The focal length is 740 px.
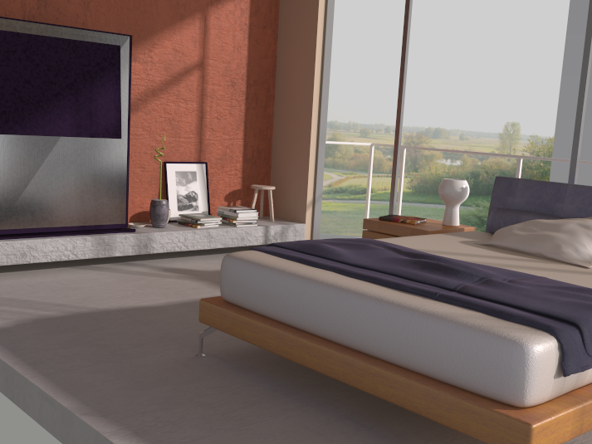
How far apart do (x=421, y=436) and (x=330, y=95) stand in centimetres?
2141

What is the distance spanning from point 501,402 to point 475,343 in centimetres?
23

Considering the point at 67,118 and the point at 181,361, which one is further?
the point at 67,118

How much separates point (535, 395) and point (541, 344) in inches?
7.0

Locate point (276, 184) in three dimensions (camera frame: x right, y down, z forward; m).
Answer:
(-0.20, -0.38, 7.56)

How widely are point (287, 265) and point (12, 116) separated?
2.93 meters

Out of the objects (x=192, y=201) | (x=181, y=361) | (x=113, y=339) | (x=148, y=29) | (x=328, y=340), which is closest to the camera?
(x=328, y=340)

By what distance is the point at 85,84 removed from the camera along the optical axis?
5.75 metres

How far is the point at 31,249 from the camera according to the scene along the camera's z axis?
5.48 meters

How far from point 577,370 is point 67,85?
4378mm

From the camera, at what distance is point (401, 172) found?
7427 mm

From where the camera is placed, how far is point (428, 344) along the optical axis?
2749mm

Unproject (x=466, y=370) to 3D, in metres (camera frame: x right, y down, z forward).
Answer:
(0.61, 0.54, 2.63)

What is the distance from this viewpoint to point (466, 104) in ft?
78.6

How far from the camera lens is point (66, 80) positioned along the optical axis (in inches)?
223

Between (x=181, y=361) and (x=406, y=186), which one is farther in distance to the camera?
(x=406, y=186)

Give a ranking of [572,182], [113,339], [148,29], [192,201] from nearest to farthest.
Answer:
1. [113,339]
2. [572,182]
3. [148,29]
4. [192,201]

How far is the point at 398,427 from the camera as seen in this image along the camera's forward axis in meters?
3.07

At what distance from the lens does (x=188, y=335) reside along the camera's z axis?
4221mm

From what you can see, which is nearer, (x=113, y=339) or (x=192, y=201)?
(x=113, y=339)

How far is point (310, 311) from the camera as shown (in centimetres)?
324

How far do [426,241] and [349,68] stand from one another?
65.1 ft

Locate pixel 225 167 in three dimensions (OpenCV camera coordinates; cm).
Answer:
(-69, -53, 723)
